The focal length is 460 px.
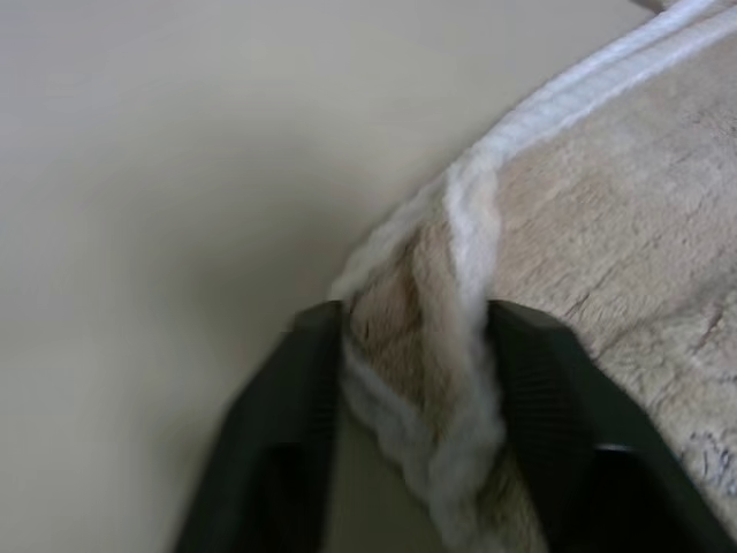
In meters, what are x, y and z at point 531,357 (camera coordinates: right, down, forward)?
(0.027, 0.013, 0.076)

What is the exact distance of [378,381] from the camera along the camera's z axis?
93 mm

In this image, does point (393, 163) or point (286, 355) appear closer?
point (286, 355)

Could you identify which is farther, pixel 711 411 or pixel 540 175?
pixel 540 175

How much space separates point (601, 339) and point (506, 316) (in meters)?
0.031

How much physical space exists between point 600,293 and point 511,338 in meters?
0.038

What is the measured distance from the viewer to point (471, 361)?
8.5cm

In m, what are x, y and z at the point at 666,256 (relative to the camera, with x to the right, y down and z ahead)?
(0.073, -0.005, 0.110)

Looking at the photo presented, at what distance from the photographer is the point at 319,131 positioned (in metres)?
0.134

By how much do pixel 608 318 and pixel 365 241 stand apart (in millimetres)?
58

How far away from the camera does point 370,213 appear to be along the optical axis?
0.382 feet

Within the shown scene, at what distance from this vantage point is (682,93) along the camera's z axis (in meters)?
0.145

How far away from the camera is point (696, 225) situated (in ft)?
0.380

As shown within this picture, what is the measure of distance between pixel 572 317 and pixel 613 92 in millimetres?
84

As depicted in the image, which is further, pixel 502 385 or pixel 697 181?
pixel 697 181

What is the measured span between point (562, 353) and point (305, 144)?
0.092 meters

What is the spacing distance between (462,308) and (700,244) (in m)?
0.071

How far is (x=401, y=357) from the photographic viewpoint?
9.2 centimetres

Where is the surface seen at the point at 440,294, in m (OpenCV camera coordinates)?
(0.014, 0.003, 0.091)

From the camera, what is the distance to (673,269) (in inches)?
4.27

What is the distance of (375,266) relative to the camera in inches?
4.19
